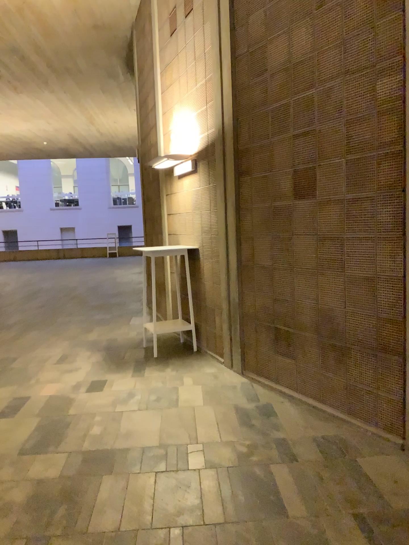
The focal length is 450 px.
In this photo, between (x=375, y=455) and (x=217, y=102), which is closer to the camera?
(x=375, y=455)

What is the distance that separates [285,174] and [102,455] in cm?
237

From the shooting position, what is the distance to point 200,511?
7.44 feet

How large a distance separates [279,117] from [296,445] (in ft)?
7.79

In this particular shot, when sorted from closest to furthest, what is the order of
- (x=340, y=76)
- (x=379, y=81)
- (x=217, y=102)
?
(x=379, y=81) → (x=340, y=76) → (x=217, y=102)

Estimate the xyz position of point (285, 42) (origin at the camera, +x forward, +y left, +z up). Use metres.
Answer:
(3.38, -0.61, 1.67)

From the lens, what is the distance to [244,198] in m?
4.01

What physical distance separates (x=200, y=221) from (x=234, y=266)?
2.83 feet

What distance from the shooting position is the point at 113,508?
231 cm

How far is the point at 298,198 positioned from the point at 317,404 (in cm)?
155

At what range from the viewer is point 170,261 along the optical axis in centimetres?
489

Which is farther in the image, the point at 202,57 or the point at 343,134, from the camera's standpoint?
the point at 202,57

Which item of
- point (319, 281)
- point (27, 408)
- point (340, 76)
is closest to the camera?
point (340, 76)

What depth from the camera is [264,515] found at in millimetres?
2221

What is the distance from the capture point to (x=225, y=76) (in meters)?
4.13

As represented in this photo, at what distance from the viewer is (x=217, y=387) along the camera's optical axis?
394 cm

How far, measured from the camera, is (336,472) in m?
2.56

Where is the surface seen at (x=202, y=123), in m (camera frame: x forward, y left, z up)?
(4.64, 0.01, 1.46)

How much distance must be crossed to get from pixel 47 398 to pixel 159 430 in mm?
1202

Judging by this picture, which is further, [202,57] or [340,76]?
[202,57]

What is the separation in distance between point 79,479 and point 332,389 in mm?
1794

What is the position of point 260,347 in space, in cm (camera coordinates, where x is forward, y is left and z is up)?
(399, -49, -71)

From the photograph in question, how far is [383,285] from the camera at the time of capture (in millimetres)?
2816
